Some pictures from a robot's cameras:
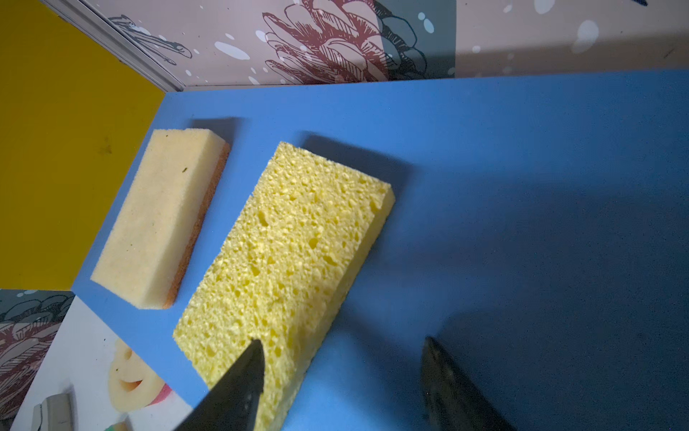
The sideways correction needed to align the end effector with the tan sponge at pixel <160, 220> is 5 in to the left.
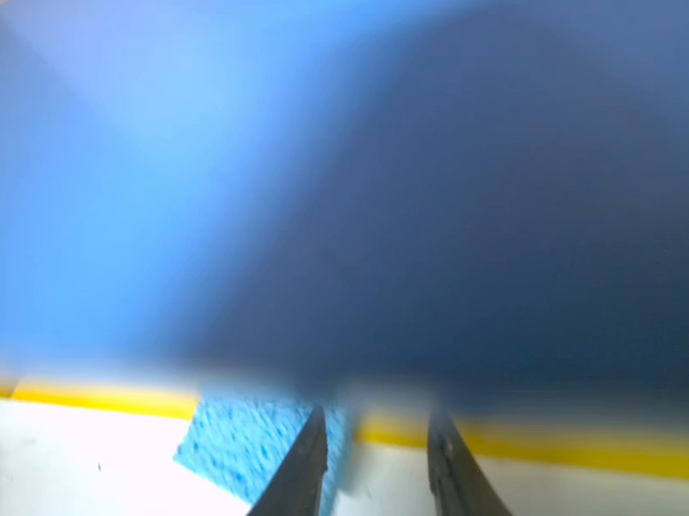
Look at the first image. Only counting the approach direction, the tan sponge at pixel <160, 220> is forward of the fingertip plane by 3 in.
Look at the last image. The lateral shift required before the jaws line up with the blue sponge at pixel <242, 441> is 2 in to the left.
